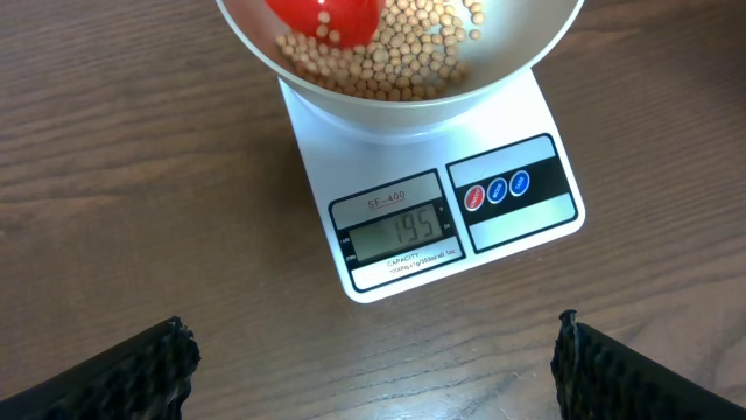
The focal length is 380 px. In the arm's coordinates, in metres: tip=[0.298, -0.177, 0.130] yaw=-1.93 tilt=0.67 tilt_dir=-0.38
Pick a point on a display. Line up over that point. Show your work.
Display: pixel (410, 228)
Spot straight below the gripper: (370, 314)
Gap right in the image ~ 0.023 m
Gap up in the image ~ 0.049 m
Image right, in the arm's axes = (cos(yaw), sin(yaw)) = (cos(-1.93), sin(-1.93)) = (-0.352, -0.936)
Image up, in the arm's axes = (-sin(yaw), cos(yaw)) = (0.936, -0.352)
Move = gap right * image right + gap up * image up = 0.023 * (-0.352, -0.936) + 0.049 * (0.936, -0.352) = (0.038, -0.039) m
New position = tip + move = (0.298, -0.177) + (0.038, -0.039) = (0.336, -0.216) m
Distance to move = sqrt(0.038**2 + (-0.039)**2) = 0.054 m
Lined up already (within 0.02 m)? 0.054 >= 0.02, so no
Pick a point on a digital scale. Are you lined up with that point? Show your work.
Digital scale: pixel (449, 194)
Spot straight below the gripper: (370, 314)
Gap right in the image ~ 0.045 m
Gap up in the image ~ 0.069 m
Image right, in the arm's axes = (cos(yaw), sin(yaw)) = (cos(-1.93), sin(-1.93)) = (-0.352, -0.936)
Image up, in the arm's axes = (-sin(yaw), cos(yaw)) = (0.936, -0.352)
Move = gap right * image right + gap up * image up = 0.045 * (-0.352, -0.936) + 0.069 * (0.936, -0.352) = (0.049, -0.066) m
New position = tip + move = (0.298, -0.177) + (0.049, -0.066) = (0.347, -0.243) m
Distance to move = sqrt(0.049**2 + (-0.066)**2) = 0.082 m
Lined up (within 0.02 m)? 0.082 >= 0.02, so no
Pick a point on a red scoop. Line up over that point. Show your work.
Red scoop: pixel (347, 23)
Spot straight below the gripper: (370, 314)
Gap right in the image ~ -0.014 m
Gap up in the image ~ 0.155 m
Image right, in the arm's axes = (cos(yaw), sin(yaw)) = (cos(-1.93), sin(-1.93)) = (-0.352, -0.936)
Image up, in the arm's axes = (-sin(yaw), cos(yaw)) = (0.936, -0.352)
Move = gap right * image right + gap up * image up = -0.014 * (-0.352, -0.936) + 0.155 * (0.936, -0.352) = (0.150, -0.041) m
New position = tip + move = (0.298, -0.177) + (0.150, -0.041) = (0.448, -0.218) m
Distance to move = sqrt(0.150**2 + (-0.041)**2) = 0.156 m
Lined up already (within 0.02 m)? 0.156 >= 0.02, so no
